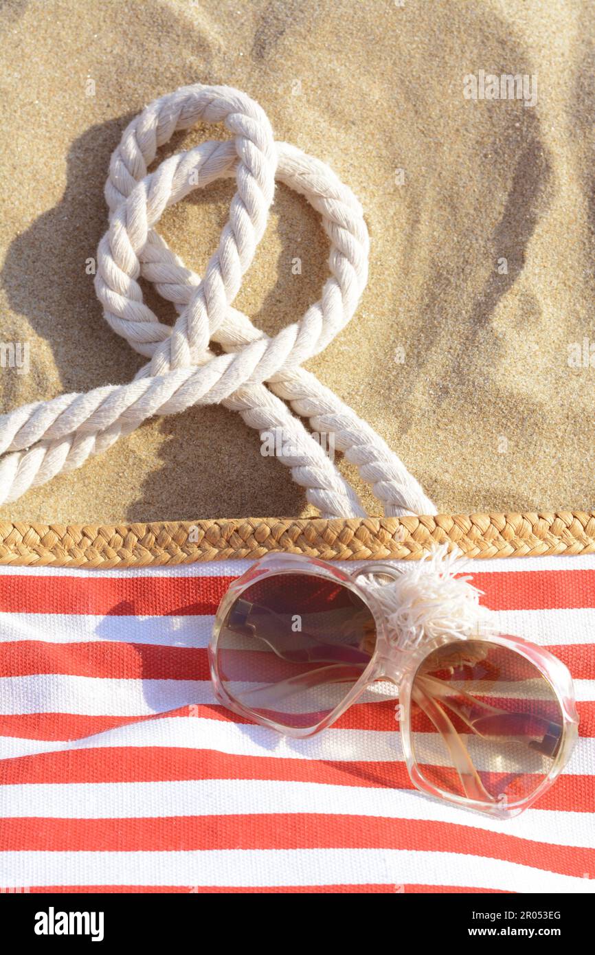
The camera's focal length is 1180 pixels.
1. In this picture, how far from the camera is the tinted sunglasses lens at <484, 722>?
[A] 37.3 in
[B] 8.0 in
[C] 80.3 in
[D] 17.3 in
D
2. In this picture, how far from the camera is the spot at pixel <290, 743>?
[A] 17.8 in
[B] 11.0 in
A
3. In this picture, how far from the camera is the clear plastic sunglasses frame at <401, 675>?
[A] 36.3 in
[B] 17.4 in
B
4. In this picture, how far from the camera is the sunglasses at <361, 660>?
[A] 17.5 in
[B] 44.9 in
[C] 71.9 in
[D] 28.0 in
A
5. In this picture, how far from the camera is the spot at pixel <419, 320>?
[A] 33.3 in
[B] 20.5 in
B
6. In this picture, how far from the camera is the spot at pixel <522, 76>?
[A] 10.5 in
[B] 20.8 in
B
